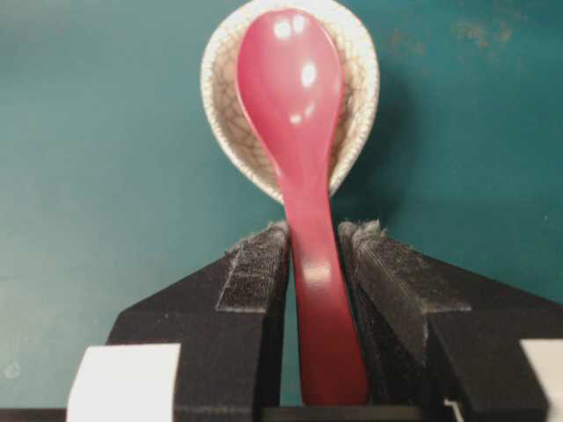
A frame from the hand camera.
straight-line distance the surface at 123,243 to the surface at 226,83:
0.071 metres
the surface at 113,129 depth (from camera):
0.241 metres
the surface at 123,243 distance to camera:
0.215 metres
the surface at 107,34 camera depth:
0.266 metres
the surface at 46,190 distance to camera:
0.231 metres
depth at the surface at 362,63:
0.194 metres
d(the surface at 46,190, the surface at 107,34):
0.083 metres
